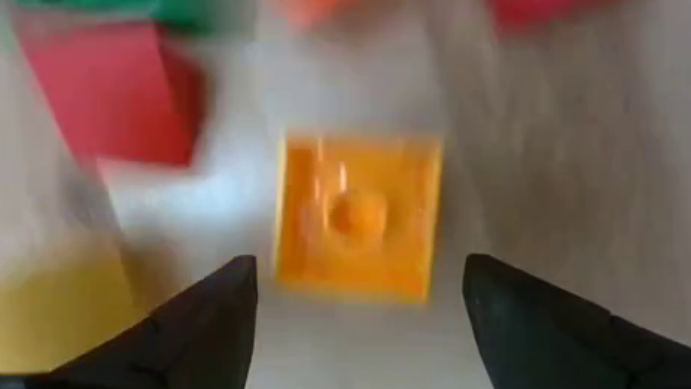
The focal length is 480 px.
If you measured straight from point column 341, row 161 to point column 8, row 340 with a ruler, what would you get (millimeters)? 93 millimetres
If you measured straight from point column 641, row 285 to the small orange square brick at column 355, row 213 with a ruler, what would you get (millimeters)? 75 millimetres
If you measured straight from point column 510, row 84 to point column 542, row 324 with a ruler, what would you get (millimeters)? 64 millimetres
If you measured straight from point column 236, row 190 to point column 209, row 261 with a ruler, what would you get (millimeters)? 20 millimetres
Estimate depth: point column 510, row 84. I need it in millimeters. 120 millimetres
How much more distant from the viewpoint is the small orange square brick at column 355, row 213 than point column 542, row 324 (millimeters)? 28 millimetres
